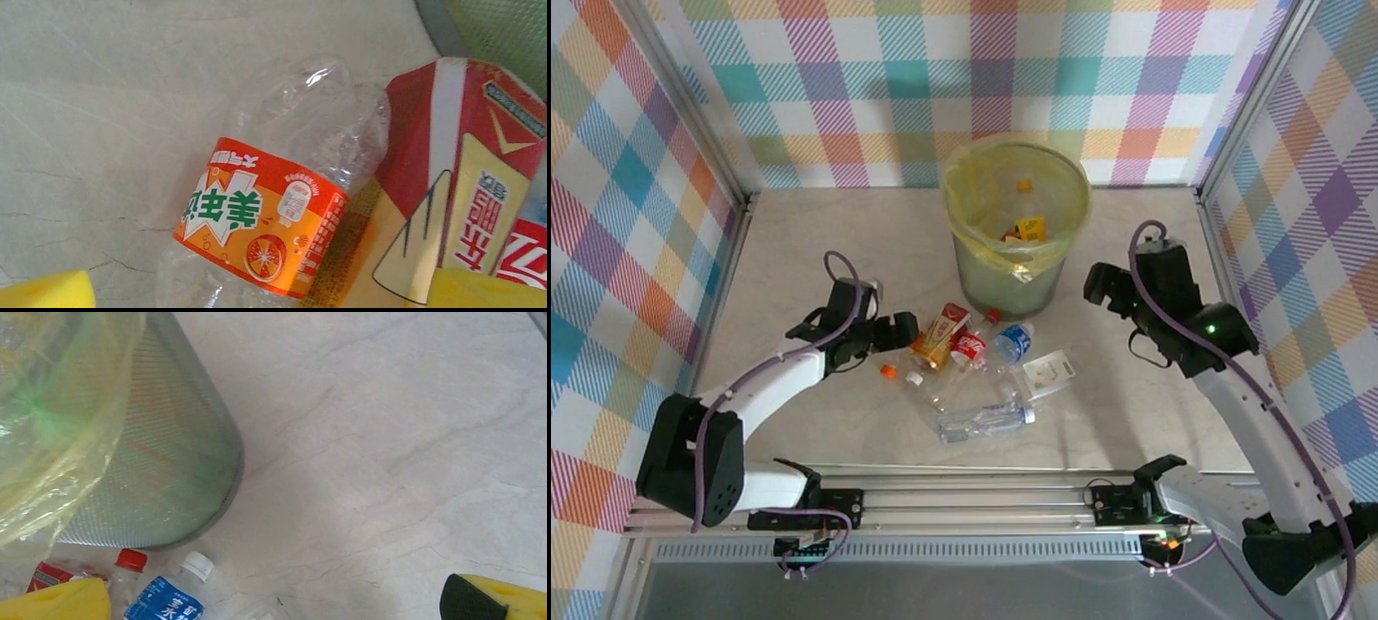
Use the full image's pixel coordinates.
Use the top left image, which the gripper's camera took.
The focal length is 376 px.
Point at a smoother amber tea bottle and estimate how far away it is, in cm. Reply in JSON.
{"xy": [434, 223], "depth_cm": 13.5}
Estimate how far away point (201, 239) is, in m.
0.125
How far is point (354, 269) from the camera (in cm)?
13.9
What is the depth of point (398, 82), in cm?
18.5
